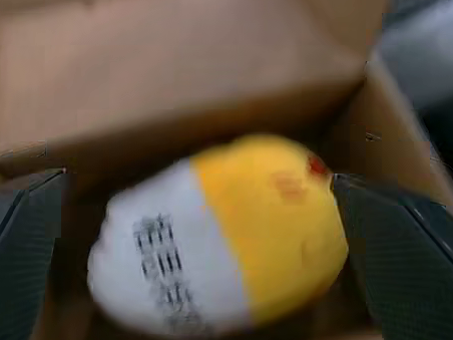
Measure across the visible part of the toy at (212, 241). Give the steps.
Physical span ~ 6.5 cm
Edges: (186, 158), (241, 329)
Apparent span = sqrt((241 - 186)**2 + (329 - 158)**2) = 180 px
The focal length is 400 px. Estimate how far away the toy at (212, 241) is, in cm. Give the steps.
Depth = focal length * physical span / apparent span = 400 * 6.5 / 180 = 14.4 cm
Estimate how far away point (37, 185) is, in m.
0.08
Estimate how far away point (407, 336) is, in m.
0.07
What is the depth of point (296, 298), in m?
0.13
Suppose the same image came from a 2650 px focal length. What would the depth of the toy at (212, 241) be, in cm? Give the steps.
Depth = focal length * physical span / apparent span = 2650 * 6.5 / 180 = 95.7 cm
